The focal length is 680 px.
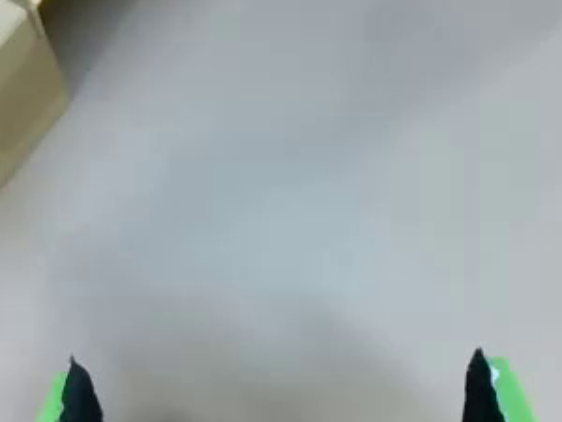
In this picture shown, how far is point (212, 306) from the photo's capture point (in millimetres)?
248

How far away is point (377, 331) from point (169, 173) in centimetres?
9.9

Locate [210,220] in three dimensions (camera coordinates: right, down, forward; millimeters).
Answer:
(-26, 4, 251)

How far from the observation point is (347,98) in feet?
0.87

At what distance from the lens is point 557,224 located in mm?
275

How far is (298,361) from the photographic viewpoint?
0.25 metres

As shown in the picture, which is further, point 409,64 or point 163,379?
point 409,64

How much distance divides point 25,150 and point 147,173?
46 millimetres

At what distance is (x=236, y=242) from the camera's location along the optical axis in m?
0.25

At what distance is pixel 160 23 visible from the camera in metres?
0.26

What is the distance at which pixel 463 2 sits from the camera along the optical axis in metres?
0.28

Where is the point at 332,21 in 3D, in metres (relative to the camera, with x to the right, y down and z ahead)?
(0.021, -0.076, 0.268)

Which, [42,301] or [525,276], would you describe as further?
[525,276]

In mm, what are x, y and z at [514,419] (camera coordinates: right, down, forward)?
(43, 38, 116)

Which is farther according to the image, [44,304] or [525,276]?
[525,276]

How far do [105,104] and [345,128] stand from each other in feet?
0.30

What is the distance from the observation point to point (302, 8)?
26.6 centimetres

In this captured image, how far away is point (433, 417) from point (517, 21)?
17.3cm

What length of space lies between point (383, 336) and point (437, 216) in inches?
2.05

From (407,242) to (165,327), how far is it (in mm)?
98

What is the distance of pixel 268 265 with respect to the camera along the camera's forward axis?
253 mm
